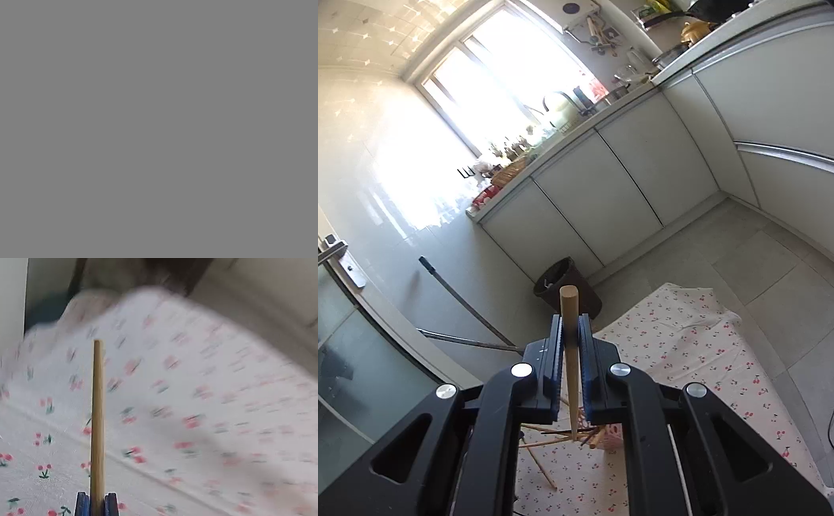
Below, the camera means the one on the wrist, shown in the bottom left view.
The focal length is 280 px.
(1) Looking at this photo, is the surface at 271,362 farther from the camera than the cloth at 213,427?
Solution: Yes
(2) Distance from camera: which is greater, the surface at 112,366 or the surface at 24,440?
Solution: The surface at 112,366
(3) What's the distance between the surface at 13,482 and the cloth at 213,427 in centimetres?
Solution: ~18 cm
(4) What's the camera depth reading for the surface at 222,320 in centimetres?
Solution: ~37 cm
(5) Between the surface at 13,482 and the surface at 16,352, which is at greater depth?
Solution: The surface at 16,352
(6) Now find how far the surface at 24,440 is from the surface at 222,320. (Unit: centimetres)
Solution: ~29 cm
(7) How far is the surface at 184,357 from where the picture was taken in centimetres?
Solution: ~30 cm
